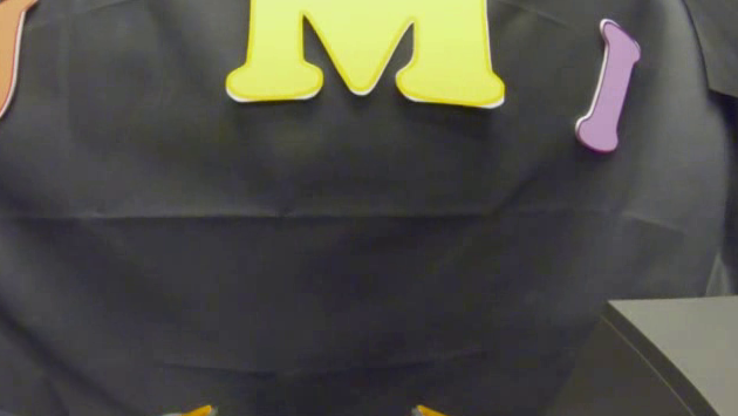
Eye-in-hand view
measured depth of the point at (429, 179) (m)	0.519
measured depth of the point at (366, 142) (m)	0.485
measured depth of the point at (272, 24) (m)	0.406
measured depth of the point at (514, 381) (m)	0.693
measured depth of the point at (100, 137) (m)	0.410
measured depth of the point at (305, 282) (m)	0.536
